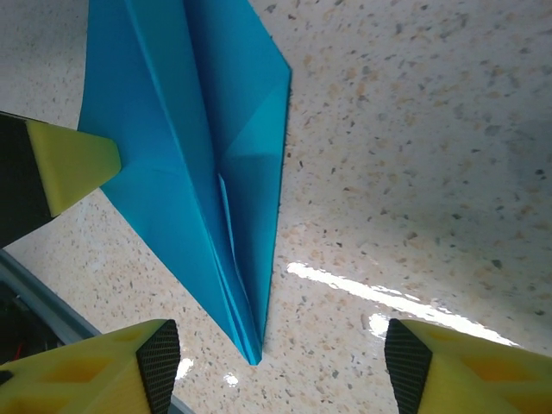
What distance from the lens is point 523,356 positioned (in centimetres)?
6.6

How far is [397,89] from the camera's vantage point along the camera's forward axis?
113mm

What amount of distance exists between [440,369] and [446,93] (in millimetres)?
81

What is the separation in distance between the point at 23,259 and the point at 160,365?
426 millimetres

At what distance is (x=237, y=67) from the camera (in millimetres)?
150

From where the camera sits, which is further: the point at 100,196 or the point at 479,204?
the point at 100,196

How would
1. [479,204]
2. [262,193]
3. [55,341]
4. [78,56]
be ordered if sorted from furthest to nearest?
[55,341] → [78,56] → [262,193] → [479,204]

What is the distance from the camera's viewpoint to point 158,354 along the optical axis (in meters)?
0.079

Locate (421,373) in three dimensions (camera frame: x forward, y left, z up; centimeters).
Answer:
(7.1, -3.1, -3.5)

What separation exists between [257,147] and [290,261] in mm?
53

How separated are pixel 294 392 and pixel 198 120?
13.6cm

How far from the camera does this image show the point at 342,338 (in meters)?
0.139

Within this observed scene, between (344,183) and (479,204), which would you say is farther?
(344,183)

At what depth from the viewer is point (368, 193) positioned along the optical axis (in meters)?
0.124

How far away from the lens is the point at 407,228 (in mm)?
117

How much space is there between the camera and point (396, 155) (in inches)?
4.57

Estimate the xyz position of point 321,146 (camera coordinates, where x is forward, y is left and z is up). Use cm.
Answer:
(13.4, -1.7, 2.5)

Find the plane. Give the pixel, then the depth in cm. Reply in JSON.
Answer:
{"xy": [198, 147], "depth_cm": 15.2}
